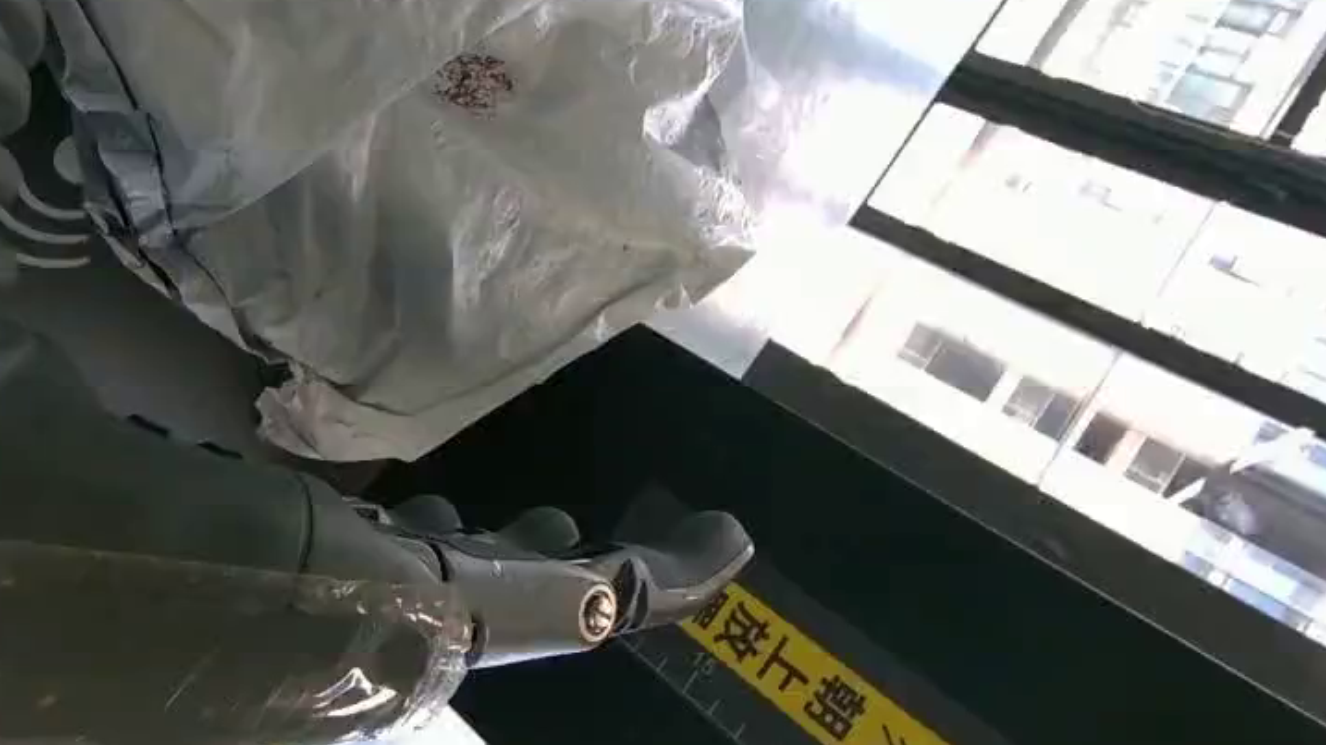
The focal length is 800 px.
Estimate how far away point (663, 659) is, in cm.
21.6
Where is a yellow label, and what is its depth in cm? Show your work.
Location: (818, 692)
Edge pixels: (800, 727), (848, 665)
Size in pixels = √((848 − 800)² + (727 − 665)²) = 78 px
True size ≈ 1.9 cm
Distance = focal length × true size / size in pixels = 800 × 1.9 / 78 = 19.5 cm
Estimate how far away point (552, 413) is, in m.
0.26
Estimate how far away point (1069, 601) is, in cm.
19.3
